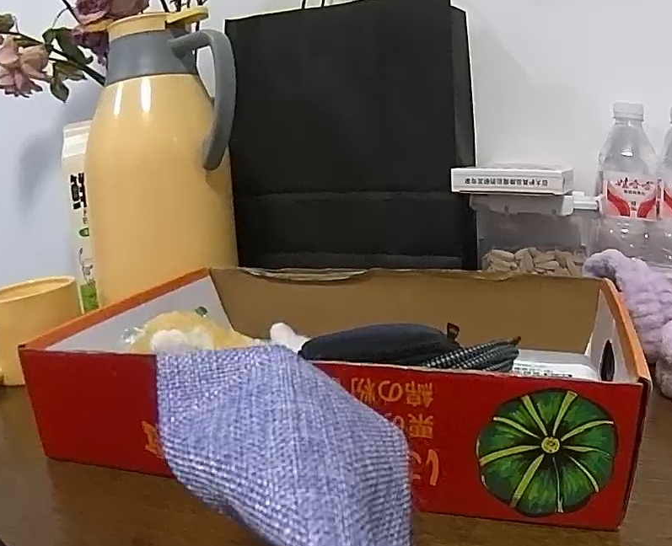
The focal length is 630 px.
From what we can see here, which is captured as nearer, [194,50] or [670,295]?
[670,295]

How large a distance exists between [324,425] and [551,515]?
6.00 inches

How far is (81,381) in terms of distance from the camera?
310 millimetres

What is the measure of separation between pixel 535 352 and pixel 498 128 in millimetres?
308

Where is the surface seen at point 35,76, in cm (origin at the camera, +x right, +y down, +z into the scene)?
(-32.5, -23.3, 61.5)

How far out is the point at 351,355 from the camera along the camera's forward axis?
0.951 ft

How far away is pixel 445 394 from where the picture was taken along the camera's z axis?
0.808 feet

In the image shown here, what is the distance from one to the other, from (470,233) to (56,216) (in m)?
0.636

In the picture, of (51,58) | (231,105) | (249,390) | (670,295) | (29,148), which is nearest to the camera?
(249,390)

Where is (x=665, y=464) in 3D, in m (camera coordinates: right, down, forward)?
(0.178, 0.095, 0.292)

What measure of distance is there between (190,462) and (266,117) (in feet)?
1.789

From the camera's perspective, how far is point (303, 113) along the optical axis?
0.627 metres

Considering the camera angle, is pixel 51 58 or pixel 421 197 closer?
pixel 421 197

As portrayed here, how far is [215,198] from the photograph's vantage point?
1.816 ft

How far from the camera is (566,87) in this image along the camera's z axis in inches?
24.63

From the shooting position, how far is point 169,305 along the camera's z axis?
1.531ft

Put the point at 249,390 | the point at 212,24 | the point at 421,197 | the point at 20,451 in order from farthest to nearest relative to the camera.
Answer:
1. the point at 212,24
2. the point at 421,197
3. the point at 20,451
4. the point at 249,390

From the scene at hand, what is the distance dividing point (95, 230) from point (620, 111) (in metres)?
0.519

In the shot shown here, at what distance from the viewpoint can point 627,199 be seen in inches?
22.62

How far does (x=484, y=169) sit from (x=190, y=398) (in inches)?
16.46

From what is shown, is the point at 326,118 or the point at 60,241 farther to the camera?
the point at 60,241

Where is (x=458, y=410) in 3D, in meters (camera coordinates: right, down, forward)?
(0.050, 0.055, 0.246)

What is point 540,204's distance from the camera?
1.707 feet
